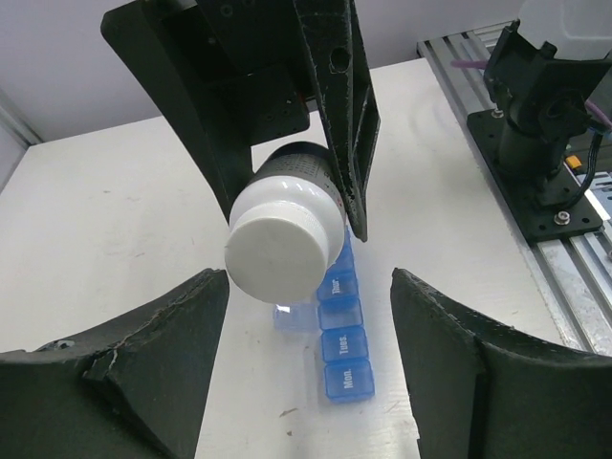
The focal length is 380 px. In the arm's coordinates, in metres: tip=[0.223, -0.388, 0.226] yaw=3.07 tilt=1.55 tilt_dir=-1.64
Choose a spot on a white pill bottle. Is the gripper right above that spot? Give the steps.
White pill bottle: at (288, 217)
Spot straight below the gripper: (306, 278)
Offset right in the image ≈ -0.001 m
Offset up in the image ≈ 0.009 m
Image right, in the arm's axes = (cos(yaw), sin(yaw)) = (cos(3.07), sin(3.07)) = (-0.997, 0.072)
Image up, in the arm's axes = (-sin(yaw), cos(yaw)) = (-0.072, -0.997)
Move = offset right · image right + offset up · image up = -0.001 · (-0.997, 0.072) + 0.009 · (-0.072, -0.997) = (0.000, -0.009) m
Goal = tip + move = (0.223, -0.388) + (0.000, -0.009) = (0.223, -0.397) m
Distance to move = √(0.000² + (-0.009)²) = 0.009 m
Lined up (within 0.02 m)? 0.009 < 0.02, so yes
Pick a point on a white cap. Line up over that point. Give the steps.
White cap: at (277, 249)
Spot straight below the gripper: (306, 278)
Offset right in the image ≈ -0.007 m
Offset up in the image ≈ 0.003 m
Image right, in the arm's axes = (cos(yaw), sin(yaw)) = (cos(3.07), sin(3.07)) = (-0.997, 0.072)
Image up, in the arm's axes = (-sin(yaw), cos(yaw)) = (-0.072, -0.997)
Move = offset right · image right + offset up · image up = -0.007 · (-0.997, 0.072) + 0.003 · (-0.072, -0.997) = (0.007, -0.003) m
Goal = tip + move = (0.223, -0.388) + (0.007, -0.003) = (0.230, -0.391) m
Distance to move = √(0.007² + (-0.003)²) = 0.008 m
Lined up to begin with (within 0.02 m)? 0.008 < 0.02, so yes
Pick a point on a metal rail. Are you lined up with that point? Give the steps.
Metal rail: at (570, 268)
Spot straight below the gripper: (306, 278)
Offset right in the image ≈ 0.199 m
Offset up in the image ≈ 0.111 m
Image right, in the arm's axes = (cos(yaw), sin(yaw)) = (cos(3.07), sin(3.07)) = (-0.997, 0.072)
Image up, in the arm's axes = (-sin(yaw), cos(yaw)) = (-0.072, -0.997)
Move = offset right · image right + offset up · image up = 0.199 · (-0.997, 0.072) + 0.111 · (-0.072, -0.997) = (-0.206, -0.096) m
Goal = tip + move = (0.223, -0.388) + (-0.206, -0.096) = (0.017, -0.484) m
Distance to move = √((-0.206)² + (-0.096)²) = 0.227 m
Lined up (within 0.02 m)? 0.227 ≥ 0.02, so no
